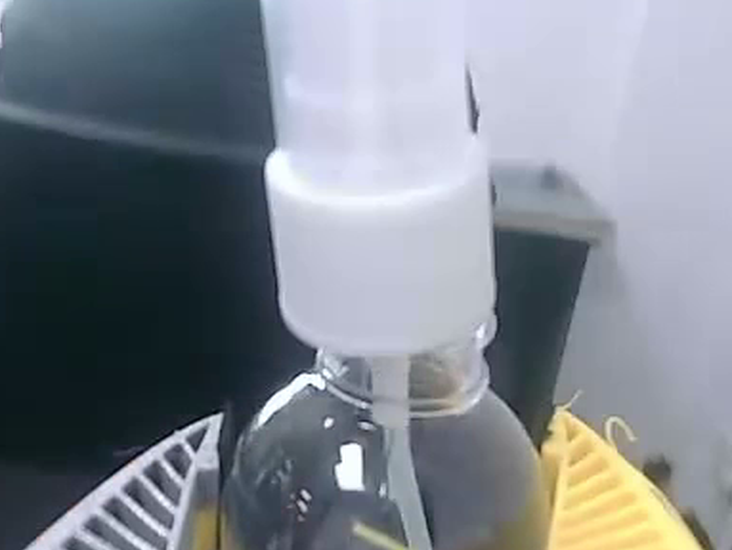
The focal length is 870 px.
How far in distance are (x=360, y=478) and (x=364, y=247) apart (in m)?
0.028

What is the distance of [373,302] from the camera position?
10.1 cm

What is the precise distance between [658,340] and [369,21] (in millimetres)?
1667

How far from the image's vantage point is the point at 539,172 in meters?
1.855

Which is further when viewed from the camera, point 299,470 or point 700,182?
point 700,182

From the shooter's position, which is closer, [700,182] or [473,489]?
[473,489]

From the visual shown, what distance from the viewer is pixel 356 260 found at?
9.9cm

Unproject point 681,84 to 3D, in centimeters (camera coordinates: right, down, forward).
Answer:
(57.4, -34.5, 161.6)

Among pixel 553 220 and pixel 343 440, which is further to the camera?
pixel 553 220

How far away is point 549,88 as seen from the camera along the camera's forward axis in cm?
182.3

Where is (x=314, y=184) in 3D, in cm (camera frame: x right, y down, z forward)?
(-0.6, -1.0, 9.8)

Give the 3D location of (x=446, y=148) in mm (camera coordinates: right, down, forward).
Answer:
(9, -14, 95)

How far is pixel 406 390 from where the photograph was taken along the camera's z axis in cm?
10.4

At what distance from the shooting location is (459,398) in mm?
104

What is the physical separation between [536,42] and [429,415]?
181.2 cm

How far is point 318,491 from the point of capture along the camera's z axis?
0.105 meters

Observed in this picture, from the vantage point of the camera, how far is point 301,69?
0.095m

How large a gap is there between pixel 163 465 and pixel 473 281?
0.046 metres

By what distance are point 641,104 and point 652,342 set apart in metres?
0.475

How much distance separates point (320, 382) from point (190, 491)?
0.021m

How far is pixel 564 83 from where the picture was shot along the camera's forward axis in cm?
181.4
